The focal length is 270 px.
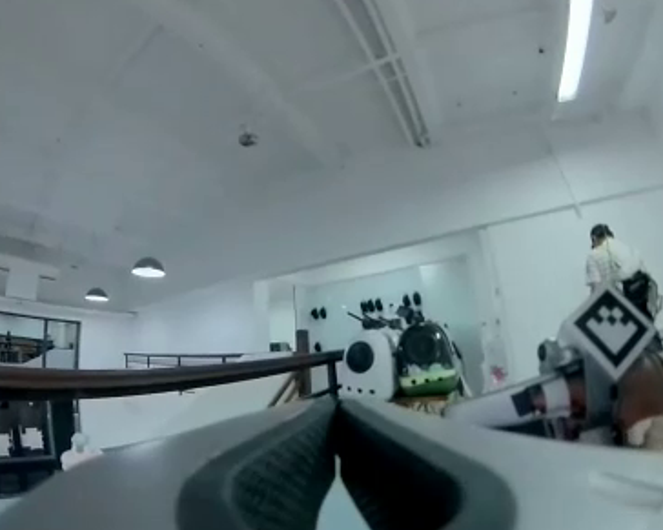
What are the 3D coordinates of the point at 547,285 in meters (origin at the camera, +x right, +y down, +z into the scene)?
(2.387, 0.223, 2.577)

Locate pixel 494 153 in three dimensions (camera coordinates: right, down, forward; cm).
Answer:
(200.0, -137.0, 295.0)

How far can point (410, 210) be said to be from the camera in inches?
131.91

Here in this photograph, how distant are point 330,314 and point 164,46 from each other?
16.991ft

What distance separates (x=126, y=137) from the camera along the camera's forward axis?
2.894 m

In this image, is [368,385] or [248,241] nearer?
[368,385]

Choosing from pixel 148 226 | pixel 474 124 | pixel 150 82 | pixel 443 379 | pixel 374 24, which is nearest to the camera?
pixel 443 379

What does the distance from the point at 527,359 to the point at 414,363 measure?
2.160 meters

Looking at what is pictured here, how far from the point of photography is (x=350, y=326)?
5.572 meters

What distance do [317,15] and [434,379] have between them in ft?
9.457

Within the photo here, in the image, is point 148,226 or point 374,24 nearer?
point 374,24

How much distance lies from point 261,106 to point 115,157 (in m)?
2.324

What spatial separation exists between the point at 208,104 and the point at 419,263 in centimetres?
434.0

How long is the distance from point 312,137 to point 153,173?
8.237 ft

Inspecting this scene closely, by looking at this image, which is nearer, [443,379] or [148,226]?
[443,379]

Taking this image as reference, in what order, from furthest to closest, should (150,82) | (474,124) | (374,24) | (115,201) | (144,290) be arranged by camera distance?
(144,290), (115,201), (474,124), (150,82), (374,24)

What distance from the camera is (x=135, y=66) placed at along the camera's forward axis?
2030 mm

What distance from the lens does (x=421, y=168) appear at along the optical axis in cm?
335.1

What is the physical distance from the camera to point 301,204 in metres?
4.093

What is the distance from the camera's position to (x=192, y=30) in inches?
70.22

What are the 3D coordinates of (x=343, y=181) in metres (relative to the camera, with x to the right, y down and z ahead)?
(0.170, -1.206, 3.841)

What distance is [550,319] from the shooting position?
2519 mm

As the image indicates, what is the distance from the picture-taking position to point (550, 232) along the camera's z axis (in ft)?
8.531
